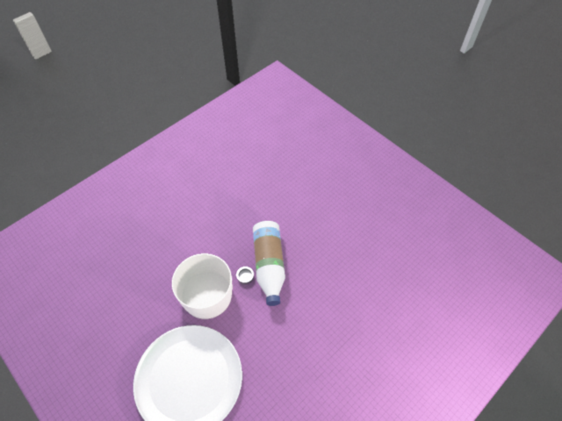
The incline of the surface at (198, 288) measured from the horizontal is 0°.
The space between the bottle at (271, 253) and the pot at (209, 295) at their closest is 5.4 cm.
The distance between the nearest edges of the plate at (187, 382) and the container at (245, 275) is 12.0 cm.
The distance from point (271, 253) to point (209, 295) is 16.4 cm.
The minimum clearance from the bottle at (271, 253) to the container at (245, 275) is 1.0 cm.
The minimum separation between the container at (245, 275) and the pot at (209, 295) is 1.9 cm.
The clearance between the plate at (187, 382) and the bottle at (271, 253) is 10.6 cm.
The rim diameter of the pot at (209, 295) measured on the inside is 11.8 cm.
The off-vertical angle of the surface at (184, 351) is 90°.
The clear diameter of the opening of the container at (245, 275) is 3.1 cm.
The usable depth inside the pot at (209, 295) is 7.3 cm.
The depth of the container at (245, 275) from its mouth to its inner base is 1.1 cm.
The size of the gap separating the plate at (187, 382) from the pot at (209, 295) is 1.8 cm.
